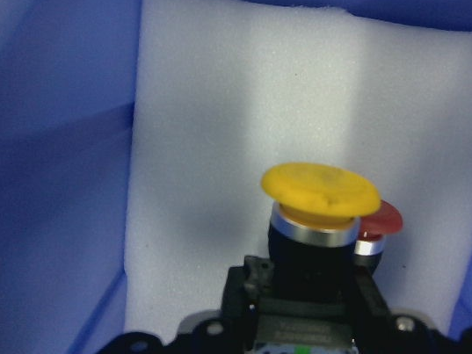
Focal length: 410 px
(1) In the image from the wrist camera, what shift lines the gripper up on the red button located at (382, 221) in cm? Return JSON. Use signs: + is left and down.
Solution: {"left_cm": -3.8, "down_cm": -2.2}
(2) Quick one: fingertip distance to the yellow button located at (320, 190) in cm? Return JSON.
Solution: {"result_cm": 4.4}
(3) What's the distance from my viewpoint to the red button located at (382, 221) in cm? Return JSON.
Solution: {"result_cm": 17.6}
